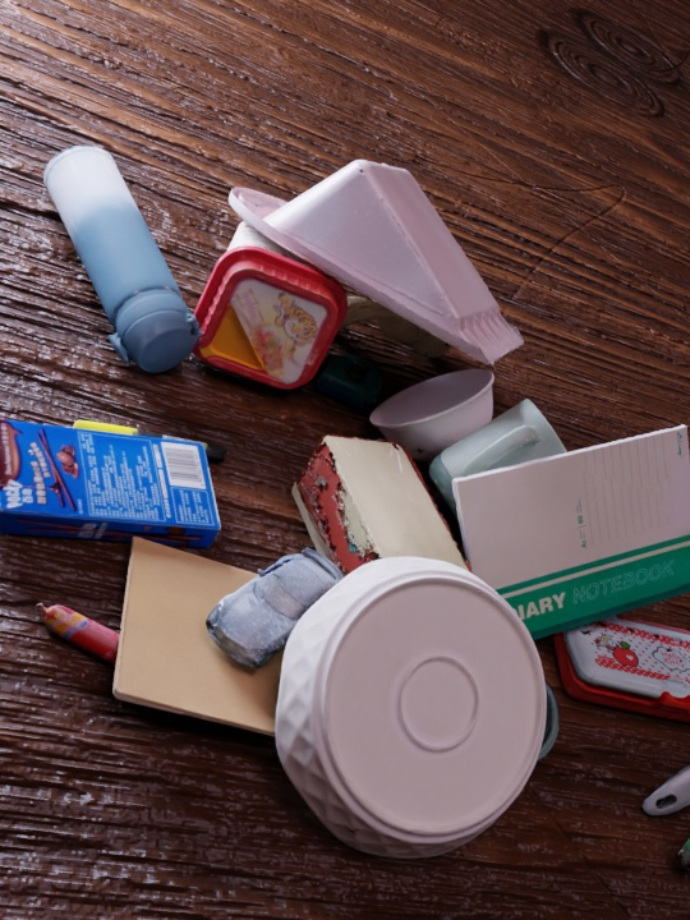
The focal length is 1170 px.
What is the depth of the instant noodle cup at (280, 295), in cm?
103.2
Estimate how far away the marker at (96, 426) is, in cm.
90.9
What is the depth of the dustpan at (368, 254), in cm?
107.8
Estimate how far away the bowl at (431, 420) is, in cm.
106.0
